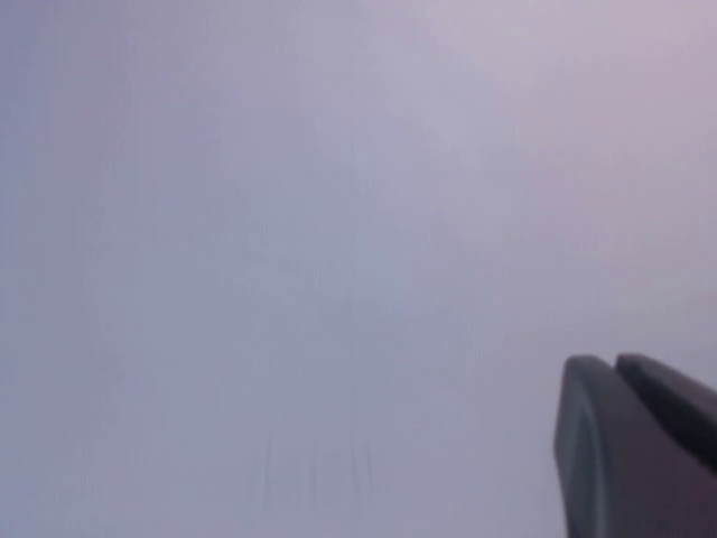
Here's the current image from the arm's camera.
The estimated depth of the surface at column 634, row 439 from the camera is 88 millimeters.
